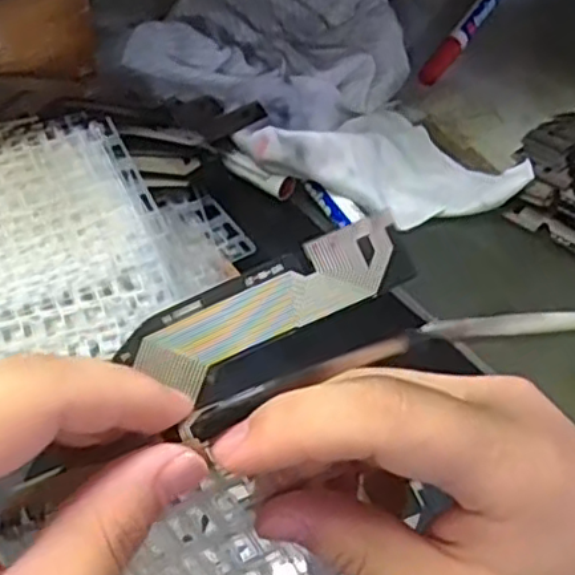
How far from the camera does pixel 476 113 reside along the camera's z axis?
52.2 cm

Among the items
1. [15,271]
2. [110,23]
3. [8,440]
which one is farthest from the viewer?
[110,23]

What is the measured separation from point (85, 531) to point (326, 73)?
1.229 feet

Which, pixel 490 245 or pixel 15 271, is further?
pixel 490 245

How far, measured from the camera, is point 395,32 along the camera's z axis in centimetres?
50.0

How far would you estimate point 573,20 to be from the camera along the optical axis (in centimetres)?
60.1

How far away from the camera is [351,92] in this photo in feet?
1.621

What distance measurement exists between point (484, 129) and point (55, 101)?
274 mm

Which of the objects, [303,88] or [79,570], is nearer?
[79,570]

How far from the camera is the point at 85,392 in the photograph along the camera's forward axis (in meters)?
0.164

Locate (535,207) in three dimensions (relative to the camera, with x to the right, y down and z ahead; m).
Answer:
(0.139, -0.045, 0.439)

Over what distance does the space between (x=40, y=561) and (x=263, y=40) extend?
434mm

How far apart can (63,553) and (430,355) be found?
0.254m

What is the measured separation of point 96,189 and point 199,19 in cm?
25.0

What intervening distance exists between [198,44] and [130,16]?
0.102 metres

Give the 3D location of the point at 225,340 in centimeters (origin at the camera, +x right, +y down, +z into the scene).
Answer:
(-1.8, 1.5, 21.7)

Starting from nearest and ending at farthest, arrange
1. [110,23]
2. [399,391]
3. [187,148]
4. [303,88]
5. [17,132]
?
[399,391] < [17,132] < [187,148] < [303,88] < [110,23]

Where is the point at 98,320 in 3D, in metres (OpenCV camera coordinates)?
(-0.078, 0.014, 0.318)

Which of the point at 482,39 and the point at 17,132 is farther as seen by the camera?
the point at 482,39

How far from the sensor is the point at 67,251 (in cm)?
32.3

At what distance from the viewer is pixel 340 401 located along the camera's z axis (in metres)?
0.180

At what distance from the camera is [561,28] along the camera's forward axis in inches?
23.27

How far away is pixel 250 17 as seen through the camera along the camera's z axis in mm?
559
